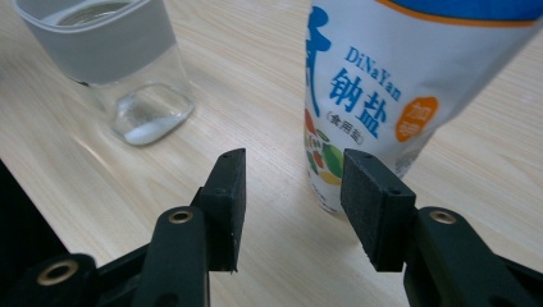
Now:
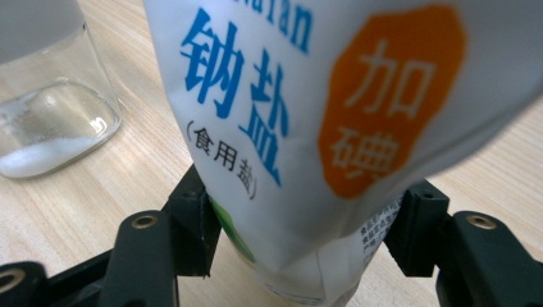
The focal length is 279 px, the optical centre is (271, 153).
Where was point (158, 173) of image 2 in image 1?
[225, 134]
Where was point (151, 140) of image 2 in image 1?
[216, 114]
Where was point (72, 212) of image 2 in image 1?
[177, 163]
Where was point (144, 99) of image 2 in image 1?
[204, 87]
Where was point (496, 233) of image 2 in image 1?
on the gripper
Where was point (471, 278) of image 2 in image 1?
on the gripper
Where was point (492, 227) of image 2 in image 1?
on the gripper
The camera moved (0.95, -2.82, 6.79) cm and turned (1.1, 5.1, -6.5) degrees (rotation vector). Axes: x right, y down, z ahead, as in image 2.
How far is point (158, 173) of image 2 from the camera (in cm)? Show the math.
Same point in image 1: (225, 134)
Lens distortion: small
Corrected for the turn = (225, 134) rotated by (-1.1, -5.1, 6.5) degrees = (201, 132)
Shift in x = 201 - 158 = 43 px
Pixels from centre = 201 - 271 = -70 px
Depth = (focal length · move right - pixels from centre · move ahead) / shift = (279 · 0.95 - (-70) · 6.79) / 43 = (265.05 - (-475.3)) / 43 = 740.35 / 43 = 17.2 cm
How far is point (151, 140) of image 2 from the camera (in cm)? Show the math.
Same point in image 1: (216, 114)
Lens distortion: small
Corrected for the turn = (216, 114) rotated by (-1.1, -5.1, 6.5) degrees = (195, 111)
Shift in x = 195 - 151 = 44 px
Pixels from centre = 195 - 271 = -76 px
Depth = (focal length · move right - pixels from centre · move ahead) / shift = (279 · 0.95 - (-76) · 6.79) / 44 = (265.05 - (-516.04)) / 44 = 781.09 / 44 = 17.8 cm
